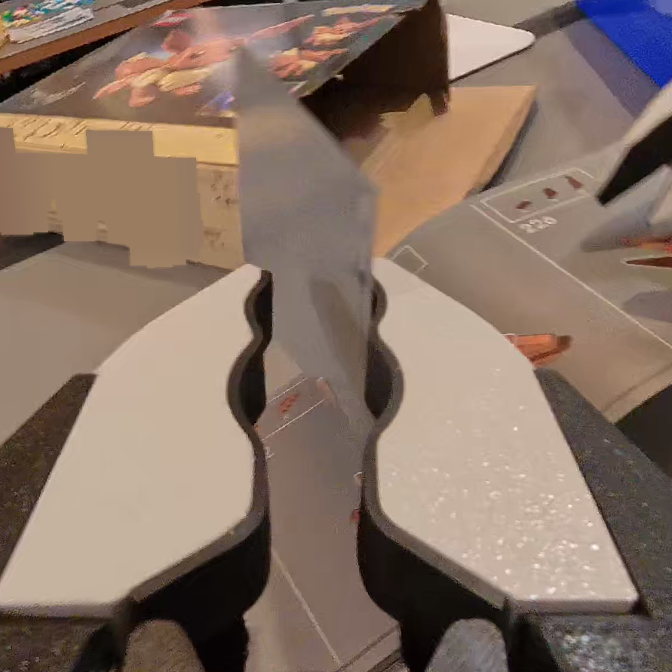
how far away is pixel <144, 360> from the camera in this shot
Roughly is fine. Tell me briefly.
It's roughly 96 millimetres from the lens.
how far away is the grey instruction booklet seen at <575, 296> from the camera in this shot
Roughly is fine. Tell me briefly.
It's roughly 234 millimetres from the lens.
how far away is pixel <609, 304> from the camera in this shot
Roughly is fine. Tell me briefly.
It's roughly 227 millimetres from the lens.
